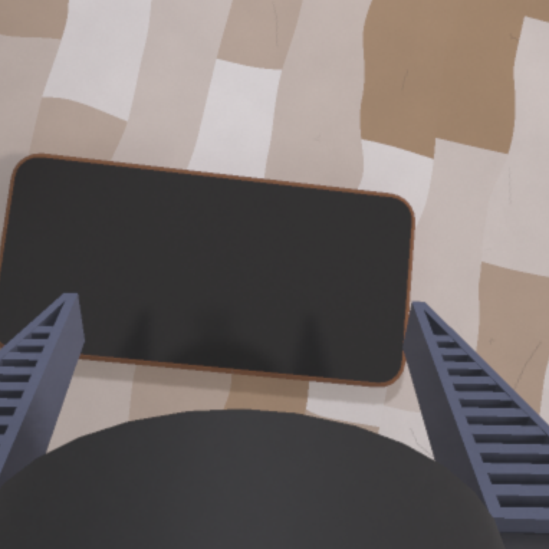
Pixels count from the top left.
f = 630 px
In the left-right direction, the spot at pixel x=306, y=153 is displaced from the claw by 2.3 centimeters to the right.
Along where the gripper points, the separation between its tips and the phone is 7.6 centimeters.
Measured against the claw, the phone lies left.
